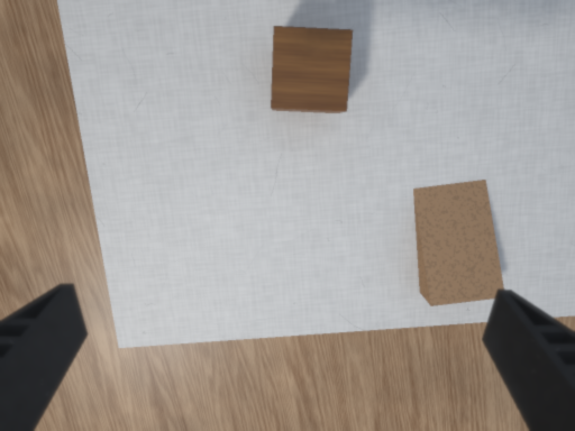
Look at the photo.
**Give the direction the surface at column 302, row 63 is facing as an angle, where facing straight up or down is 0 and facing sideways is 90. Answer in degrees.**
0

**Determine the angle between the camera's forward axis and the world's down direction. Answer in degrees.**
12

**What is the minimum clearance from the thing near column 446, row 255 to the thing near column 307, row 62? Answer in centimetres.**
7.5

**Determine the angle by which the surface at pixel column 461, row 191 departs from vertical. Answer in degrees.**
73

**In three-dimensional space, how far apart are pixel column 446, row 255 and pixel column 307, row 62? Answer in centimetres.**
16.1

